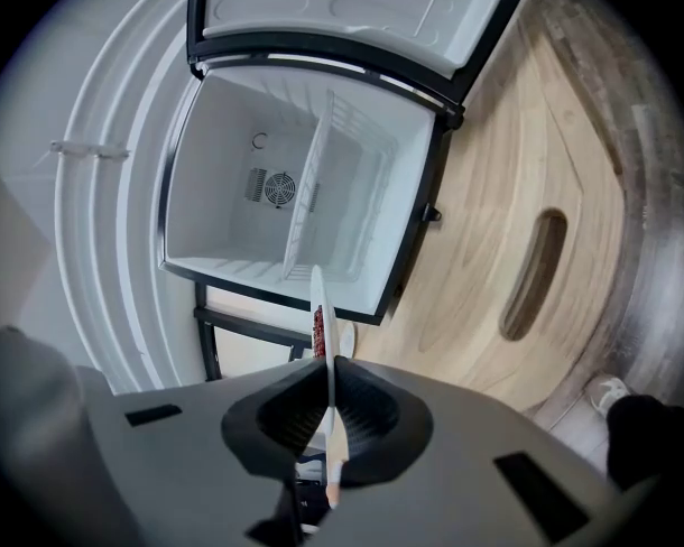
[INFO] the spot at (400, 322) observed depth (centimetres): 29.4
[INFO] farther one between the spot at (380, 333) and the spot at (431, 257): spot at (380, 333)
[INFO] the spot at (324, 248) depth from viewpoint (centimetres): 47.2
